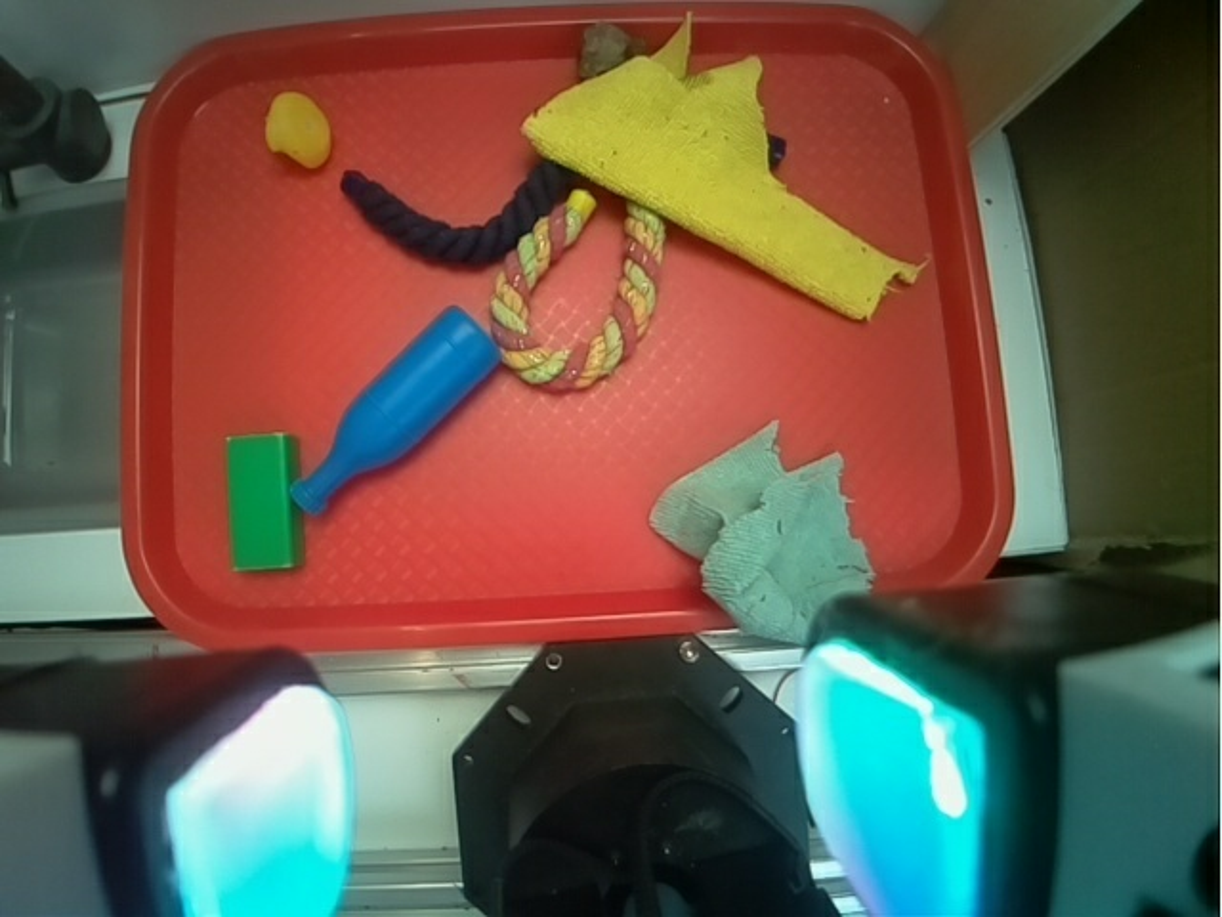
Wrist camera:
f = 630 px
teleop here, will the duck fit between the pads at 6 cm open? Yes.
